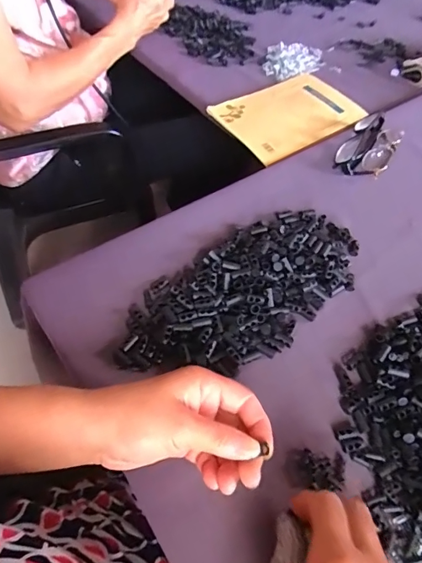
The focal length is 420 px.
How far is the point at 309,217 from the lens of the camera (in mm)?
479

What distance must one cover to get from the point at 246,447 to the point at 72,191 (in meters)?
0.616

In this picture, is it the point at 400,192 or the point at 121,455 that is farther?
the point at 400,192

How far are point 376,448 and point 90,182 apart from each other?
630mm

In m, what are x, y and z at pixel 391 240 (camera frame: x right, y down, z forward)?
(0.212, -0.048, 0.489)

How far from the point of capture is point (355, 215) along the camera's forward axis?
0.508 m

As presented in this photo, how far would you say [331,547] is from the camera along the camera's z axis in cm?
22.9

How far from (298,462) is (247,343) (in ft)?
0.352

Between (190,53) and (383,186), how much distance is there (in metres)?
0.435

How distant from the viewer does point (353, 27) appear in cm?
83.9

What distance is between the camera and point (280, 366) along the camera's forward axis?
38.0 centimetres

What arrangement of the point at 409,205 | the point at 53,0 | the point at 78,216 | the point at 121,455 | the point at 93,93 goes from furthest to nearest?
the point at 78,216 > the point at 93,93 > the point at 53,0 > the point at 409,205 > the point at 121,455

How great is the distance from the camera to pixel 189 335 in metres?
0.378

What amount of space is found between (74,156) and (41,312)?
39.6 centimetres

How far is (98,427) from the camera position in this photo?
10.57 inches

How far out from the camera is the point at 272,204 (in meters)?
0.495

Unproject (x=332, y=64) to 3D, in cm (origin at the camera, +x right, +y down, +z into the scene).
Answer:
(22.4, -39.8, 76.5)

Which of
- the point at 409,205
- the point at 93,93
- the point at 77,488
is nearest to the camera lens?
the point at 77,488

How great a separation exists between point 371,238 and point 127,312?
0.974 feet

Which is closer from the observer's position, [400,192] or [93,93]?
[400,192]

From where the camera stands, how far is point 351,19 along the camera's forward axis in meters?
0.864

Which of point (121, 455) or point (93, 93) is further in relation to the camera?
point (93, 93)

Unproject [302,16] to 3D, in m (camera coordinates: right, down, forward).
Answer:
(0.189, -0.547, 0.860)
